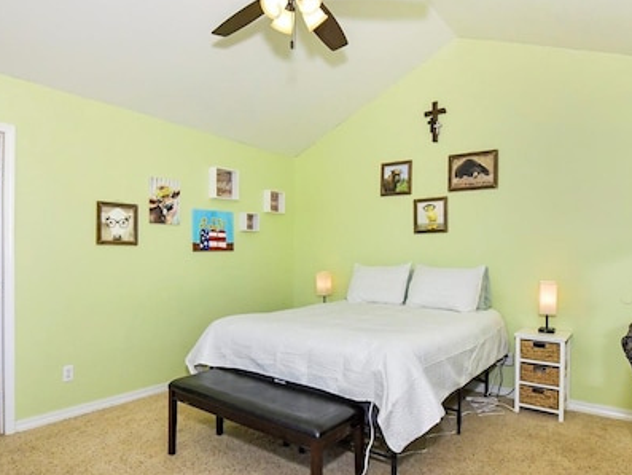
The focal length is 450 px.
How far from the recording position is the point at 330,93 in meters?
4.33

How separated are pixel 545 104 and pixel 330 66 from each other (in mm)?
1799

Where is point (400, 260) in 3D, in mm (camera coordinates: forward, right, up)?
(4477, 836, -238)

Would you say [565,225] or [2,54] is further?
[565,225]

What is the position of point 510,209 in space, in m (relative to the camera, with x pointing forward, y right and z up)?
(3.90, 1.66, 0.23)

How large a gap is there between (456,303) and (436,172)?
130 centimetres

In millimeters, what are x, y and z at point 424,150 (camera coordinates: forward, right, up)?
(4386, 1038, 824)

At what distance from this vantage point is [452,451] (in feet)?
9.09

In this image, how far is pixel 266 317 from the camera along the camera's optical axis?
3.21 m

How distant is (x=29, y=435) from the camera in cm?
295

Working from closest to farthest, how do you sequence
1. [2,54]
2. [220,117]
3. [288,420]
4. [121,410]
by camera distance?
[288,420], [2,54], [121,410], [220,117]

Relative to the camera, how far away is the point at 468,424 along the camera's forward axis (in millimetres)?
3218

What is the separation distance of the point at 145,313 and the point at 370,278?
2.05 meters

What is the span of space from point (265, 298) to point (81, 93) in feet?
8.56

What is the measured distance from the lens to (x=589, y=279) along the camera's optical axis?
354 cm

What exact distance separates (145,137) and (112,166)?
16.1 inches

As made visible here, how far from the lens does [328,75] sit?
13.3ft

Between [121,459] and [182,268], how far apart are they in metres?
1.81

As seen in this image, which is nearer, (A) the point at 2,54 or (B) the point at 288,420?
(B) the point at 288,420

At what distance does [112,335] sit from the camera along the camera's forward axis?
359 cm

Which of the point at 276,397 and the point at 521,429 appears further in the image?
the point at 521,429

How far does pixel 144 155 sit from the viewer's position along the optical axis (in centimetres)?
382

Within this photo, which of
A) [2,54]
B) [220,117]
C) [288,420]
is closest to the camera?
[288,420]
